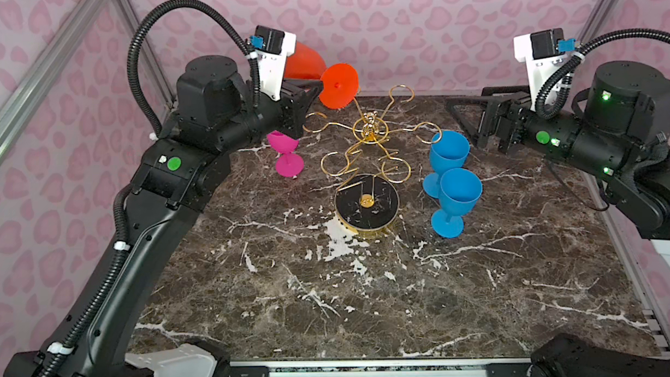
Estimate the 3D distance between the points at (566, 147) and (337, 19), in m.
0.746
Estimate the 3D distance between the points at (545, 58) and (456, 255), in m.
0.583
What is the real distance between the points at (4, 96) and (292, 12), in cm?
62.7
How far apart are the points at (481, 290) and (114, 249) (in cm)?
72.6
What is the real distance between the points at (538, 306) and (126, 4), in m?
1.159
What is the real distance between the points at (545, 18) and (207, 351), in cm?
107.4
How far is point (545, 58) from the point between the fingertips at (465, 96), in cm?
12.9
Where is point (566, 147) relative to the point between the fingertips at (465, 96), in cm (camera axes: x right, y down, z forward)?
7.8, 6.6, -11.6
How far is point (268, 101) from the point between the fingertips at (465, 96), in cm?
27.1
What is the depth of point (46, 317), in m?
0.776
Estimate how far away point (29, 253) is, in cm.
74.2
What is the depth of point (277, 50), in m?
0.529
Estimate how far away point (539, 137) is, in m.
0.476
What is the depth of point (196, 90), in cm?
43.2
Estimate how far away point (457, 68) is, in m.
1.201
